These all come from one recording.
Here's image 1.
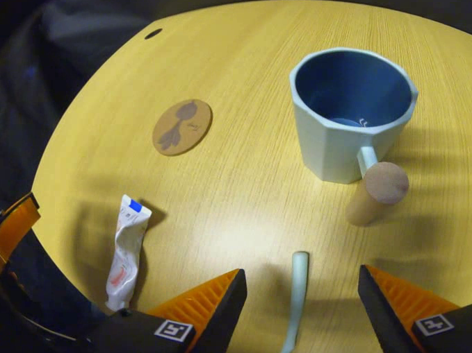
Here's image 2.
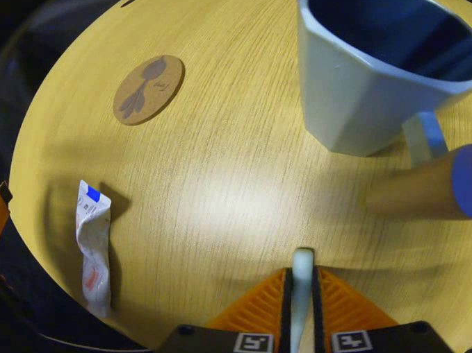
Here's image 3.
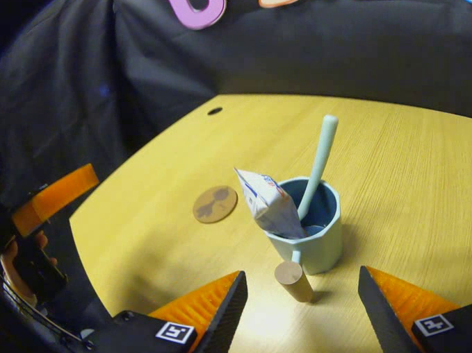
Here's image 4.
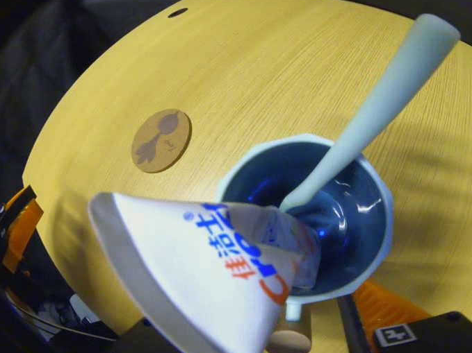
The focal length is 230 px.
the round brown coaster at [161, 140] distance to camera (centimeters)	25.1
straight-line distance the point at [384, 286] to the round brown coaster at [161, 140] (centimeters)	28.1
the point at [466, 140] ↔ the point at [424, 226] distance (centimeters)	12.3
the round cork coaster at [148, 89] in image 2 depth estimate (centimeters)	19.1
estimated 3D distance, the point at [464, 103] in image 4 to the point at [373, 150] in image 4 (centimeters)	16.0
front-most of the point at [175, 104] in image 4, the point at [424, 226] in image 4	point at [424, 226] in image 4
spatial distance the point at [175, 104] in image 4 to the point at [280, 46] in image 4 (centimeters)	16.1
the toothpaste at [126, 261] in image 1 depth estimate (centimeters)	20.5
